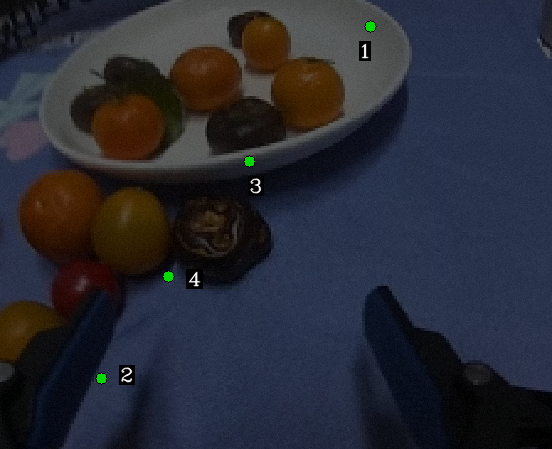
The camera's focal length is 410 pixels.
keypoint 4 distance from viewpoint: 183 mm
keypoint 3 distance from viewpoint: 175 mm
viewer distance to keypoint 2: 152 mm
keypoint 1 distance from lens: 273 mm
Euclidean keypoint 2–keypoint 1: 283 mm
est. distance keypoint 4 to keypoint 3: 65 mm
